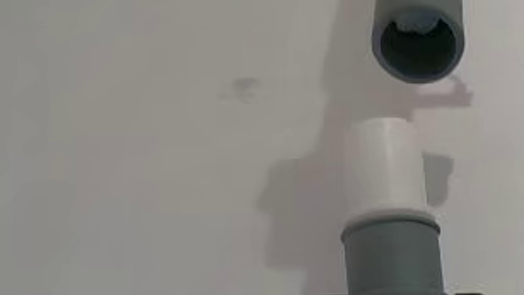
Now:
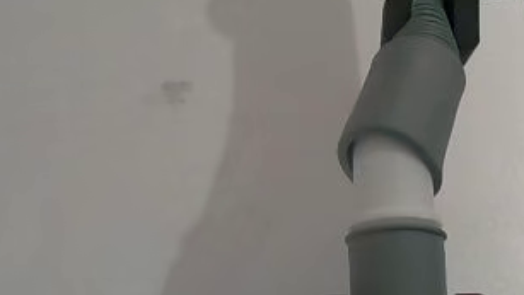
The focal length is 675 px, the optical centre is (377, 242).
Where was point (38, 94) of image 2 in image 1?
[128, 94]
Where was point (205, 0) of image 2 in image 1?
[273, 10]
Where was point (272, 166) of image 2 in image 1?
[327, 153]
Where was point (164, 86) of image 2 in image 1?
[235, 85]
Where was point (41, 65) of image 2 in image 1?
[131, 70]
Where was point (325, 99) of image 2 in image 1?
[376, 94]
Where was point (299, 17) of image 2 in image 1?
[356, 23]
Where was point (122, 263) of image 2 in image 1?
[193, 237]
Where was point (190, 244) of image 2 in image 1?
[252, 221]
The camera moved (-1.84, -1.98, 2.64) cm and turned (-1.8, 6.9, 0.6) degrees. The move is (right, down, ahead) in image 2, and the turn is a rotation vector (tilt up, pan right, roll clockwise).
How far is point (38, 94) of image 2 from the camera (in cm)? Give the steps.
In image 1: (128, 94)
Lens distortion: small
Corrected for the turn = (128, 94) rotated by (1.8, -6.9, -0.6) degrees = (27, 66)
Parallax in y = 66 - 94 = -28 px
Pixels from centre = 66 - 242 = -176 px
Depth = (focal length * move down - pixels from centre * move ahead) / parallax = (675 * (-1.98) - (-176) * 2.64) / (-28) = (-1336.5 - (-464.64)) / (-28) = -871.86 / (-28) = 31.1 cm
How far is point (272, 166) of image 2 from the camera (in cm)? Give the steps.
In image 1: (327, 153)
Lens distortion: small
Corrected for the turn = (327, 153) rotated by (1.8, -6.9, -0.6) degrees = (243, 131)
Parallax in y = 131 - 166 = -35 px
Pixels from centre = 131 - 242 = -111 px
Depth = (focal length * move down - pixels from centre * move ahead) / parallax = (675 * (-1.98) - (-111) * 2.64) / (-35) = (-1336.5 - (-293.04)) / (-35) = -1043.46 / (-35) = 29.8 cm
